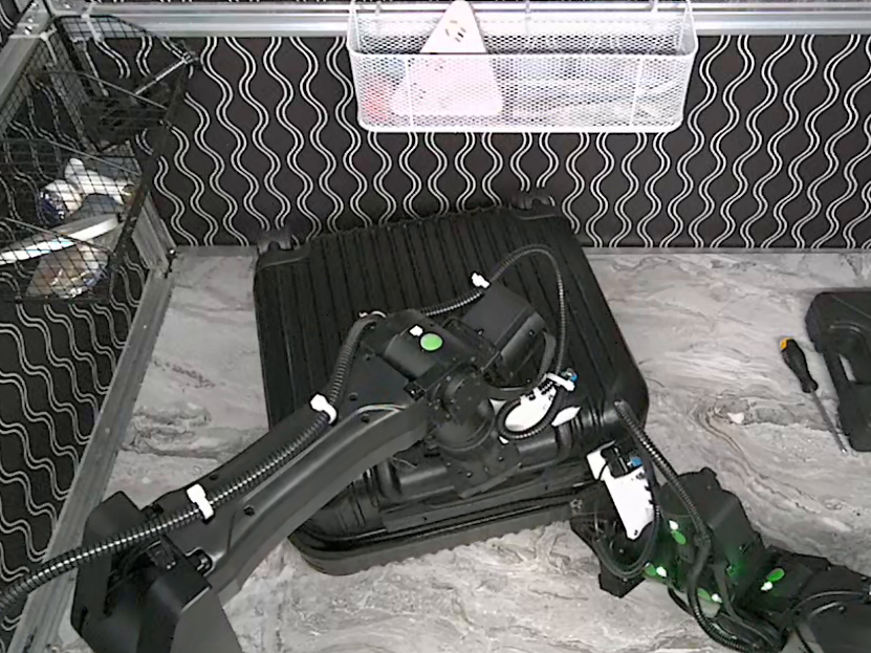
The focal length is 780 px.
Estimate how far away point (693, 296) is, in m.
1.175
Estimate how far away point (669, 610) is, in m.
0.878
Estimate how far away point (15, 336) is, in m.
0.899
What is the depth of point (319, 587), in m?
0.895
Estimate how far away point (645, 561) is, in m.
0.741
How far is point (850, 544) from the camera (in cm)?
92.8
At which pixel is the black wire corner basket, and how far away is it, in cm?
(41, 195), 85.6 cm
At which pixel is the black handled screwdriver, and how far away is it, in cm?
(796, 356), 107.7 cm
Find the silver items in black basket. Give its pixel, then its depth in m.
(79, 212), 0.873 m
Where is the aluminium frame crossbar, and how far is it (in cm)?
(72, 15), 92.8 cm
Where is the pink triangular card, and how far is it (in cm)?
(453, 77), 88.5 cm
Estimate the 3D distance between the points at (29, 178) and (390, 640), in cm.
69.0
